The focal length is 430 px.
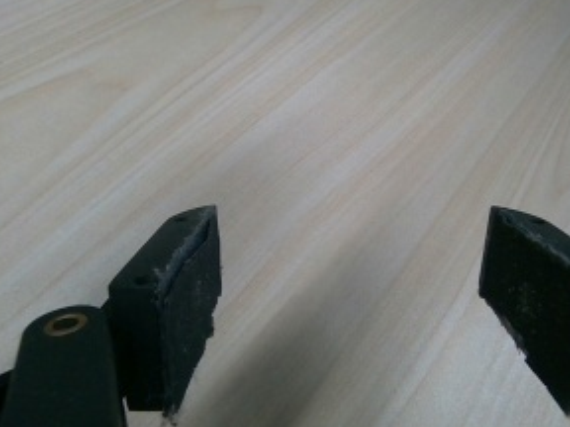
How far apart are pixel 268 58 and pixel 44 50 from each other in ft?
0.307

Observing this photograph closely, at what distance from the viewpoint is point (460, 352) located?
5.82 inches

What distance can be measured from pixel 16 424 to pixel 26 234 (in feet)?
0.372

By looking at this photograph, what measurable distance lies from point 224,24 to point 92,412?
0.628 feet

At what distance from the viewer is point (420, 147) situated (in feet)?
0.615

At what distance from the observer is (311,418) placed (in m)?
0.133

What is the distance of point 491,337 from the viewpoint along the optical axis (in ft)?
0.498

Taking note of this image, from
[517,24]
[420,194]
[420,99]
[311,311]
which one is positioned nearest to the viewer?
[311,311]

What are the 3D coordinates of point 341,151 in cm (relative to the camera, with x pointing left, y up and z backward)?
(-2.4, 2.6, -18.1)

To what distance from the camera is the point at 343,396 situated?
0.450 feet

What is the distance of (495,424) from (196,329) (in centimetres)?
11.3

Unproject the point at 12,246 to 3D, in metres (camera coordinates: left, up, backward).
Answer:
(0.089, -0.011, -0.146)

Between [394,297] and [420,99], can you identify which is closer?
[394,297]

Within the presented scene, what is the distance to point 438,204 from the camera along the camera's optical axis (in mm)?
175

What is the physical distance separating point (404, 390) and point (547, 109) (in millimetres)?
163

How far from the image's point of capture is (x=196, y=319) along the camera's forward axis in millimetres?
85

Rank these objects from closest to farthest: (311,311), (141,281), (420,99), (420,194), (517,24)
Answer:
(141,281) < (311,311) < (420,194) < (420,99) < (517,24)

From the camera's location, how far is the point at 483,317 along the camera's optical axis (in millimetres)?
155

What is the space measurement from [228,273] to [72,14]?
0.140 m

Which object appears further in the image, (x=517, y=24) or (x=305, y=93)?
(x=517, y=24)

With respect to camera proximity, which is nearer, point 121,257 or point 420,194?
point 121,257

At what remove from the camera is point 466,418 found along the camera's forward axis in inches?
5.44

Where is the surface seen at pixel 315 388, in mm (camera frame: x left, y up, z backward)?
(-10, -56, -138)
